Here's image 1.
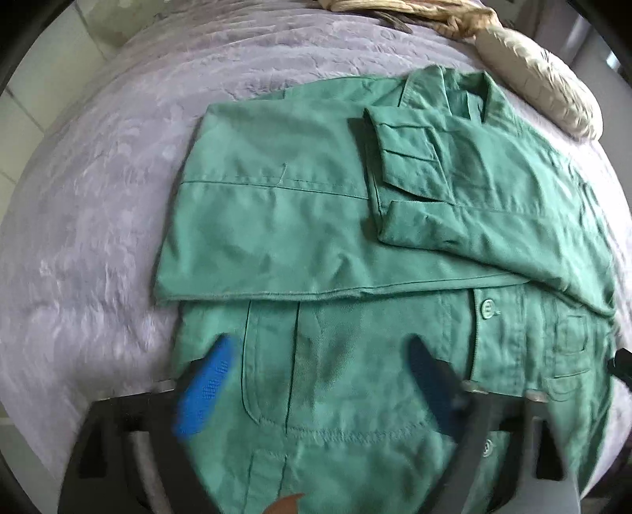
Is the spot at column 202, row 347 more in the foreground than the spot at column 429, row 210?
Yes.
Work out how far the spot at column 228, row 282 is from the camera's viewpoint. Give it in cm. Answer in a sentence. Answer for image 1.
The z-distance from the camera to the spot at column 228, row 282 is 15.4 cm.
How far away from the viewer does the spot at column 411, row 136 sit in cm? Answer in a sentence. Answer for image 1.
The scene depth at the spot at column 411, row 136 is 18.4 cm.
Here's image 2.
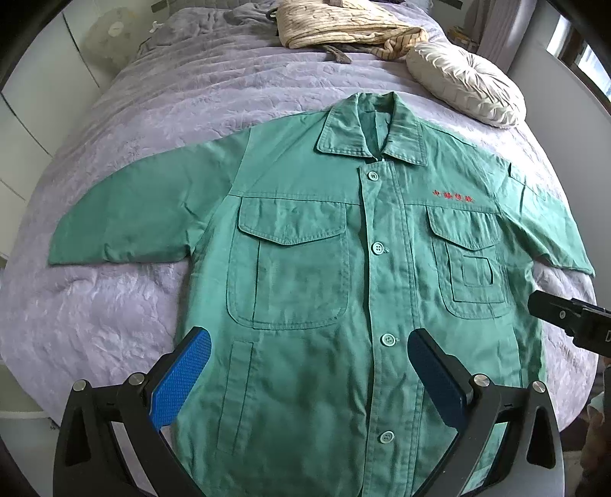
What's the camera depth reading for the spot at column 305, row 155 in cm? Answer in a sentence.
The depth of the spot at column 305, row 155 is 32.0 cm.
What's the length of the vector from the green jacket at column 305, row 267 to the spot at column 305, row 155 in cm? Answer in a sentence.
The actual distance between the green jacket at column 305, row 267 and the spot at column 305, row 155 is close to 17.0 cm.
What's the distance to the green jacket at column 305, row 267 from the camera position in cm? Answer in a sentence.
The distance from the camera to the green jacket at column 305, row 267 comes out to 26.9 cm.
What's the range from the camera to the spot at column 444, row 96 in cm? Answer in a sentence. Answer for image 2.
The camera is separated from the spot at column 444, row 96 by 38.7 cm.
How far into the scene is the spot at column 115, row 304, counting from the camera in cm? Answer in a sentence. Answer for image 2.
The distance from the camera to the spot at column 115, row 304 is 25.1 cm.
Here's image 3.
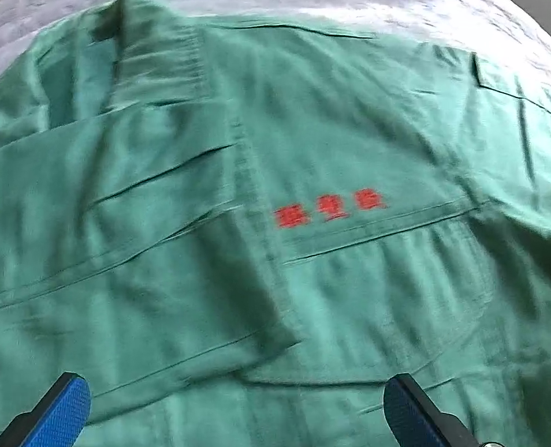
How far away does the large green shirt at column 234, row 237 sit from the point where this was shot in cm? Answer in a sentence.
The large green shirt at column 234, row 237 lies at roughly 15.1 cm from the camera.
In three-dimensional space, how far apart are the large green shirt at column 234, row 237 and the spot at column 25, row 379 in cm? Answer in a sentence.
The Euclidean distance from the large green shirt at column 234, row 237 to the spot at column 25, row 379 measures 12.0 cm.
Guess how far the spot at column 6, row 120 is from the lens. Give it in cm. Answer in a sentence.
Along the camera's viewing axis, the spot at column 6, row 120 is 17.8 cm out.
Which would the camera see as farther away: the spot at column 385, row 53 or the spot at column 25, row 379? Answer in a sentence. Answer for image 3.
For the spot at column 385, row 53 versus the spot at column 25, row 379, the deeper object is the spot at column 385, row 53.
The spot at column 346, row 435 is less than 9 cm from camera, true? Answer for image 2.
No.
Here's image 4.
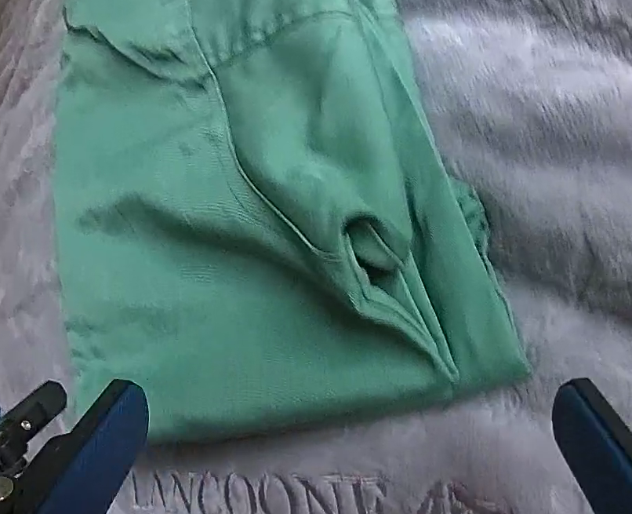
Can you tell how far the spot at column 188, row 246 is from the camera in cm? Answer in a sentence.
The camera is separated from the spot at column 188, row 246 by 21.5 cm.
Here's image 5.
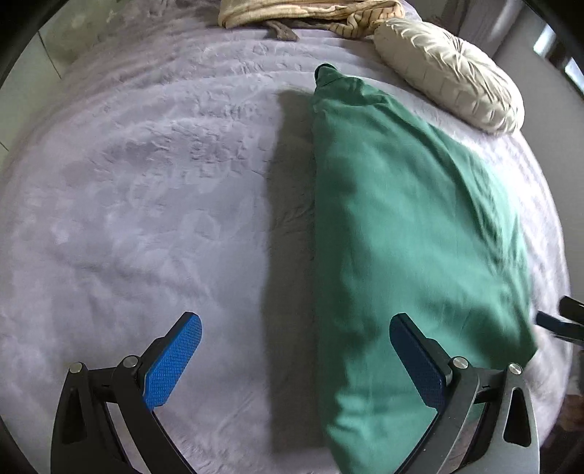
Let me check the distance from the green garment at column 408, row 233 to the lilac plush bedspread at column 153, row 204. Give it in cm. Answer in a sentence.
distance from the green garment at column 408, row 233 to the lilac plush bedspread at column 153, row 204 is roughly 21.1 cm
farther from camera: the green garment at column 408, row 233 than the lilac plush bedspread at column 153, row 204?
No.
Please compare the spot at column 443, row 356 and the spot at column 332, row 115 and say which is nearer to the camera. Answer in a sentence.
The nearer to the camera, of the spot at column 443, row 356 and the spot at column 332, row 115, is the spot at column 443, row 356.
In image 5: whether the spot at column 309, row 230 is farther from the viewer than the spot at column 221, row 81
No.
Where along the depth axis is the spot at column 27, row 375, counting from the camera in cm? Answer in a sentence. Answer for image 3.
The camera is separated from the spot at column 27, row 375 by 12.3 cm.
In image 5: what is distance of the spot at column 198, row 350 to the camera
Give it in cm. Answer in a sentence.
The distance from the camera to the spot at column 198, row 350 is 14.7 cm.
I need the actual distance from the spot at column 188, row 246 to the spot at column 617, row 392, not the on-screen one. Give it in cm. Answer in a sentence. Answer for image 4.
The real-world distance between the spot at column 188, row 246 and the spot at column 617, row 392 is approximately 18.6 cm.
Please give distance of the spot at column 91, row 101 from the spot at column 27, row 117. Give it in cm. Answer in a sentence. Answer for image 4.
The vector from the spot at column 91, row 101 to the spot at column 27, row 117 has a length of 21.2 cm.
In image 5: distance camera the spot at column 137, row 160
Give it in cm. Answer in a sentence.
The estimated depth of the spot at column 137, row 160 from the camera is 18.6 cm.
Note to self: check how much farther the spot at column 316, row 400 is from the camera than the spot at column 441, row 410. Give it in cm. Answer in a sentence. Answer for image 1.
The depth of the spot at column 316, row 400 exceeds that of the spot at column 441, row 410 by 6.8 cm.
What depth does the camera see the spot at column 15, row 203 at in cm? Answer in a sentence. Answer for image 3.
The spot at column 15, row 203 is at a depth of 16.0 cm.
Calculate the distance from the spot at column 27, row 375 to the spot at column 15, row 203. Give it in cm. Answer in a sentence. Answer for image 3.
Measured in 3D, the distance from the spot at column 27, row 375 to the spot at column 15, row 203 is 9.6 cm.
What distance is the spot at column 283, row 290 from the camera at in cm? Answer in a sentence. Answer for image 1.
From the lens, the spot at column 283, row 290 is about 15.6 cm away.
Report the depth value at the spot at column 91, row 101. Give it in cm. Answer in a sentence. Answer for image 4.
Along the camera's viewing axis, the spot at column 91, row 101 is 29.7 cm out.
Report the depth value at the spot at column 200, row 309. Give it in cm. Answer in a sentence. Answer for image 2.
The spot at column 200, row 309 has a depth from the camera of 23.7 cm.
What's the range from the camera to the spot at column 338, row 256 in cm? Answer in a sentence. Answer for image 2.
From the lens, the spot at column 338, row 256 is about 27.1 cm away.
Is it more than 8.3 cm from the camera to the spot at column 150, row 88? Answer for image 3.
Yes.
